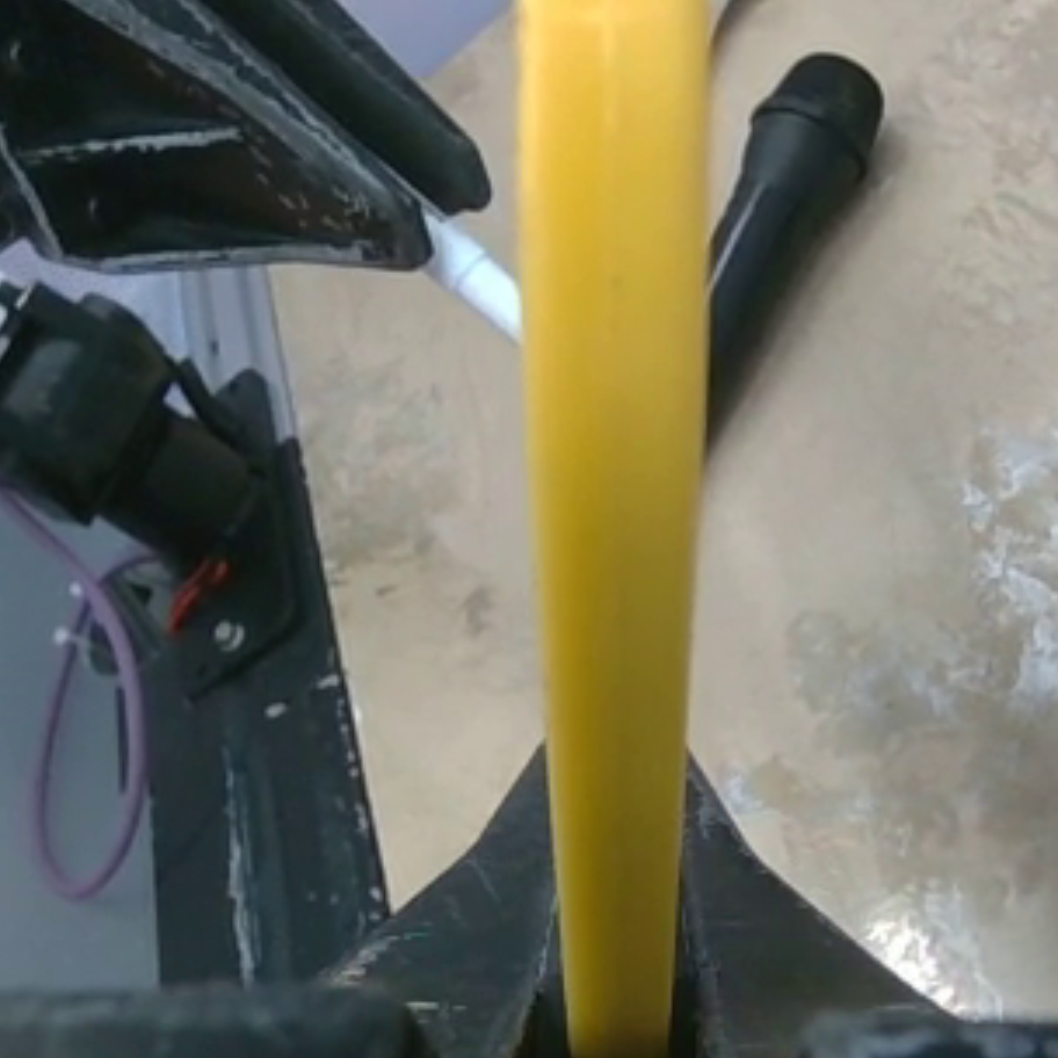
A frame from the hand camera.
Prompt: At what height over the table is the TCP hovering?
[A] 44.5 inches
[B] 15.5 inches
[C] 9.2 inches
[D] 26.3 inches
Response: C

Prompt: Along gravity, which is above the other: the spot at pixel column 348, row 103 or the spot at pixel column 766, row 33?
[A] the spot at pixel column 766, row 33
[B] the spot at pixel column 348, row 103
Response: B

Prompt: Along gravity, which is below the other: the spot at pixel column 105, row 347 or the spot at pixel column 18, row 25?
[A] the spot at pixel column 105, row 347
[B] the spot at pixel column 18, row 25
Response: A

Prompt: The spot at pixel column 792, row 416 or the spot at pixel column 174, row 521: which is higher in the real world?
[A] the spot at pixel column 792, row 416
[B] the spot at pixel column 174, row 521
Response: B

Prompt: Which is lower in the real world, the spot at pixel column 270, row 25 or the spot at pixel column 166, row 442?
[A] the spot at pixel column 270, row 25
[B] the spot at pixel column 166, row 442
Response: B

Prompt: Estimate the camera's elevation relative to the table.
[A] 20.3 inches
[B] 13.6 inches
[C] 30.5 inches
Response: B

